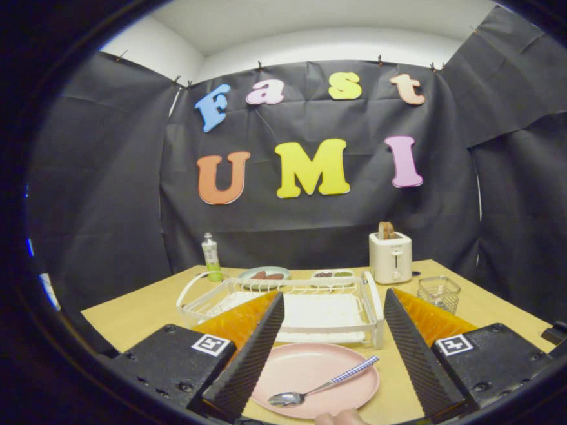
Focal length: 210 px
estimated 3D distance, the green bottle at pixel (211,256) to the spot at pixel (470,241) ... 1175 mm
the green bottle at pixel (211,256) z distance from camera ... 714 mm
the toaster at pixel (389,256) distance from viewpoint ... 544 mm
